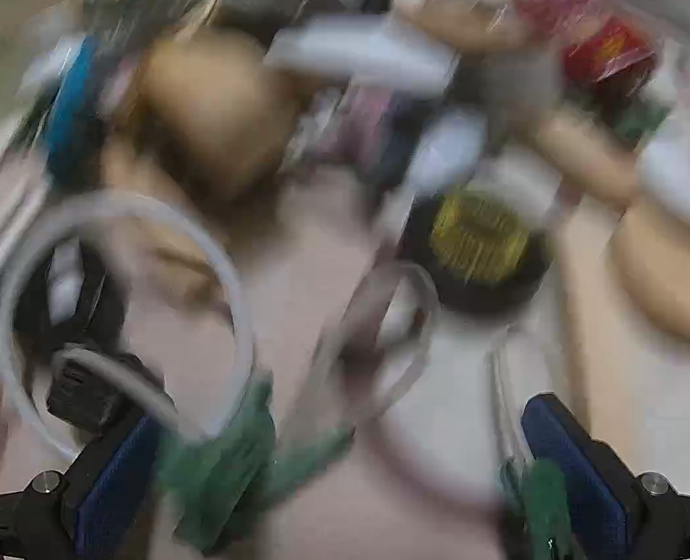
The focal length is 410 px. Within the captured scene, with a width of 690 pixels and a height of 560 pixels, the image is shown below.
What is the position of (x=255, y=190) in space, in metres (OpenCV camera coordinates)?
(-0.034, -0.034, 0.151)

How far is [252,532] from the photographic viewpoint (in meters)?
0.087

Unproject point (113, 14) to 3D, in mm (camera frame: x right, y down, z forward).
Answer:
(-102, -116, 129)

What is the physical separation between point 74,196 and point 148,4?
0.086 metres

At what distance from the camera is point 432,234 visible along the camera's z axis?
0.397 feet

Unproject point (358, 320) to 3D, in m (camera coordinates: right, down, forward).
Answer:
(0.004, 0.012, 0.122)

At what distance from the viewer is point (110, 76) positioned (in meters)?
0.140

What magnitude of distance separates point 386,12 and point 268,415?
0.605 ft

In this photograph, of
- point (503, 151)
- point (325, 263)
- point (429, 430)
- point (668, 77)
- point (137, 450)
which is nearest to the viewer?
point (137, 450)

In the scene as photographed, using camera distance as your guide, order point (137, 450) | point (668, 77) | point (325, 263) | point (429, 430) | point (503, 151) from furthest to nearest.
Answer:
1. point (668, 77)
2. point (503, 151)
3. point (325, 263)
4. point (429, 430)
5. point (137, 450)

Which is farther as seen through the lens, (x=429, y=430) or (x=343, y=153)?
(x=343, y=153)

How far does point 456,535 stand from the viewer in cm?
8.7

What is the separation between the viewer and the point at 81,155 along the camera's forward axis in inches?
5.52

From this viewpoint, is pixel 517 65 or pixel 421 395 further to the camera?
pixel 517 65

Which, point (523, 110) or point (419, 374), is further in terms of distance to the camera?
point (523, 110)

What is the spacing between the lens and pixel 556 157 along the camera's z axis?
156 millimetres

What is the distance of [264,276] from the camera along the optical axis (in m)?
0.131

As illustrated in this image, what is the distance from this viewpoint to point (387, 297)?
127 mm

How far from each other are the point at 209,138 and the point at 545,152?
138 mm

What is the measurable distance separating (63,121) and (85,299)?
7.4 cm

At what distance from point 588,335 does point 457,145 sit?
0.090 metres

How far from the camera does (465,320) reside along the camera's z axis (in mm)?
122

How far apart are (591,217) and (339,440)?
138 mm
